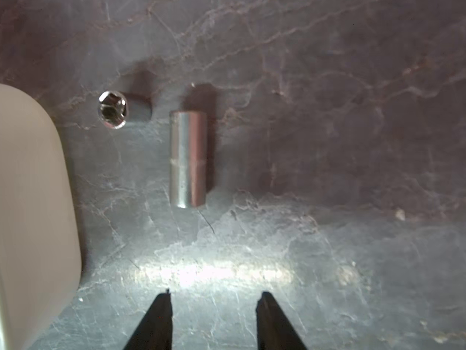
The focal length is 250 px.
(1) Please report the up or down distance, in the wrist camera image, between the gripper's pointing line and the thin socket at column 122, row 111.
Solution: up: 0.056 m
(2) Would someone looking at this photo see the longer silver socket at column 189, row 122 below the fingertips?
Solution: no
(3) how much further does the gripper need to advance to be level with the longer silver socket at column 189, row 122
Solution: 0.056 m
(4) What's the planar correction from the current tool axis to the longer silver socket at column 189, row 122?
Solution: left: 0.011 m and up: 0.052 m
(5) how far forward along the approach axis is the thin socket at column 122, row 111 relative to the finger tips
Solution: 0.059 m
